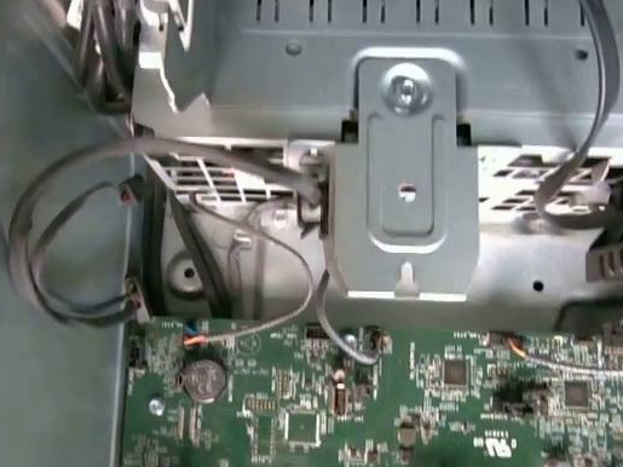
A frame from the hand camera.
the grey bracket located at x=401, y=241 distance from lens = 6.2 inches
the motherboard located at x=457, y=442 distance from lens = 9.1 inches
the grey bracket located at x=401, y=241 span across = 1.9 inches
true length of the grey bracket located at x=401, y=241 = 3.3 inches
